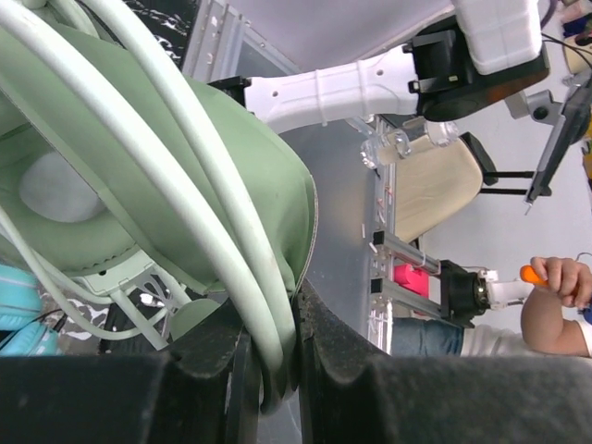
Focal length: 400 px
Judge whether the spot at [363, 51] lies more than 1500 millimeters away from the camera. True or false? false
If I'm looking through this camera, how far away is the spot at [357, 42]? 737 millimeters
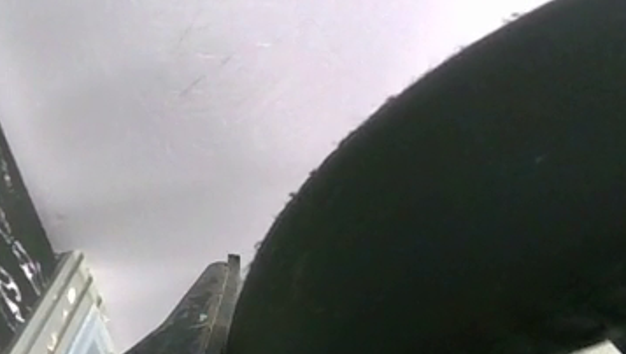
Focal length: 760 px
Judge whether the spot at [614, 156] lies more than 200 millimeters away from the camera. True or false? false
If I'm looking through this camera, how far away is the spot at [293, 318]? 73 millimeters
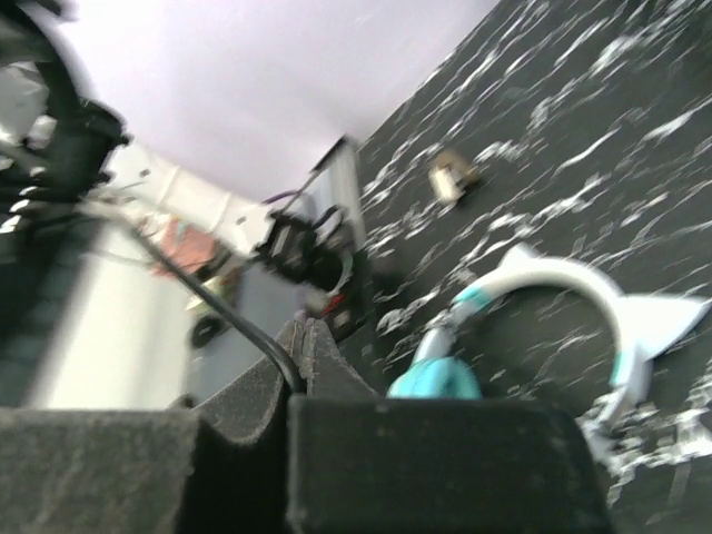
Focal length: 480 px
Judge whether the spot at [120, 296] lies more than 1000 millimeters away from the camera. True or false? true
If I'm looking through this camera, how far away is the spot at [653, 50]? 449 millimeters
